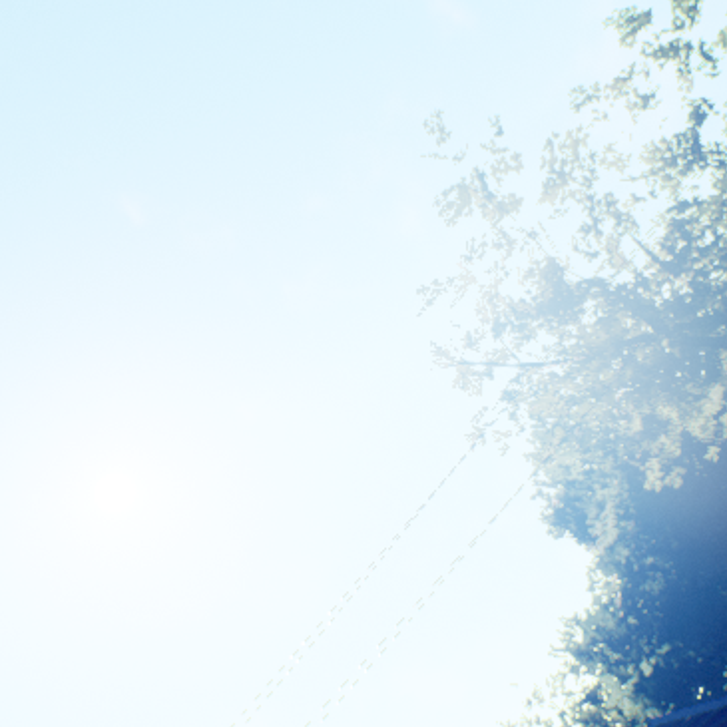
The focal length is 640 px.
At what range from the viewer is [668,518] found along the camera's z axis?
118 ft

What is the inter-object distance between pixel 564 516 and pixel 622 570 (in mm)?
9344

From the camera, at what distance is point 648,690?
4044 centimetres

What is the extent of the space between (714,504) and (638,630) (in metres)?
9.02

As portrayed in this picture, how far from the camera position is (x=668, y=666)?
41.0m

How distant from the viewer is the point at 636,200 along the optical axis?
54.0 ft

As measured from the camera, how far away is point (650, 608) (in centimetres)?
3653

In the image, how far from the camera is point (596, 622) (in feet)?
133

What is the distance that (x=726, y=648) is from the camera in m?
35.4

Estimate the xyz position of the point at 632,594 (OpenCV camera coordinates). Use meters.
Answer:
(16.14, 13.84, 36.87)

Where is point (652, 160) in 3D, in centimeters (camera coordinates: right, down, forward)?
(797, -549, 1735)

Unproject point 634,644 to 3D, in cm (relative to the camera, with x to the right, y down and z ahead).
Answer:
(1728, 1785, 3906)

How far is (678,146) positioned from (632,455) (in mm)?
29255

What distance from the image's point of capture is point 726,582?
36.7 m

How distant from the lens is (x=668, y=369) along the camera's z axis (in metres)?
18.0
